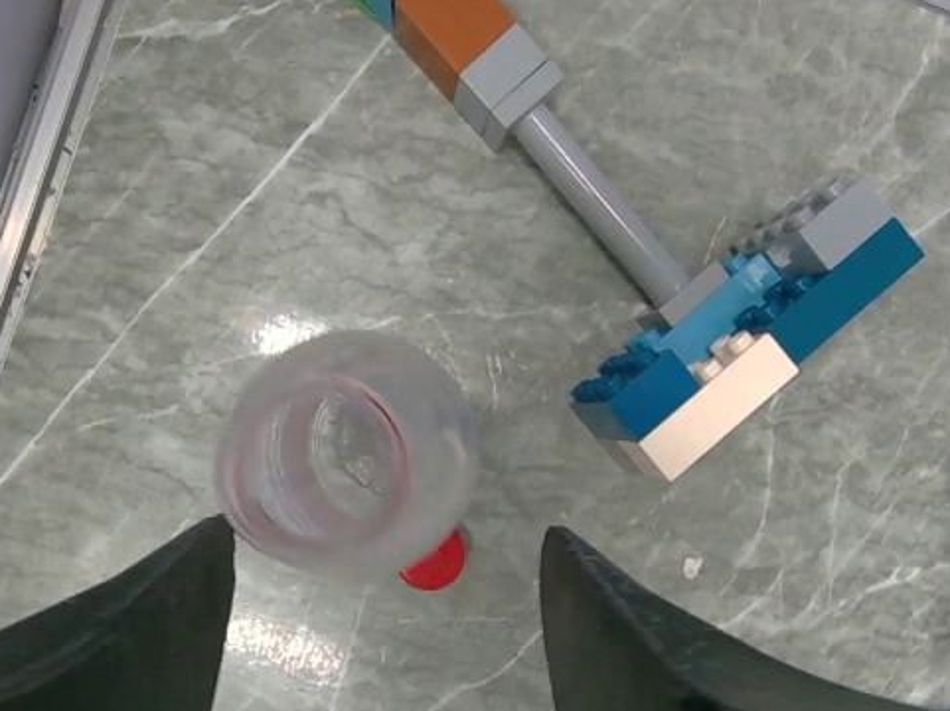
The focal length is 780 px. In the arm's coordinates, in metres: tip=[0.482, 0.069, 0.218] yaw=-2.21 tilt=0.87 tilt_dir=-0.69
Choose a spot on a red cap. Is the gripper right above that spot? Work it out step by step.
Red cap: at (443, 567)
Going straight down, the gripper lands at: (387, 480)
Error right in the picture ≈ 0.024 m
Error up in the picture ≈ -0.038 m
Picture right, in the arm's axes = (cos(yaw), sin(yaw)) = (cos(-2.21), sin(-2.21)) = (-0.597, -0.803)
Picture up, in the arm's axes = (-sin(yaw), cos(yaw)) = (0.803, -0.597)
Move = error right · picture right + error up · picture up = 0.024 · (-0.597, -0.803) + (-0.038) · (0.803, -0.597) = (-0.045, 0.003) m
New position = tip + move = (0.482, 0.069) + (-0.045, 0.003) = (0.437, 0.072) m
Length of the move = √((-0.045)² + 0.003²) = 0.045 m
Lined up (within 0.02 m)? 0.045 ≥ 0.02, so no
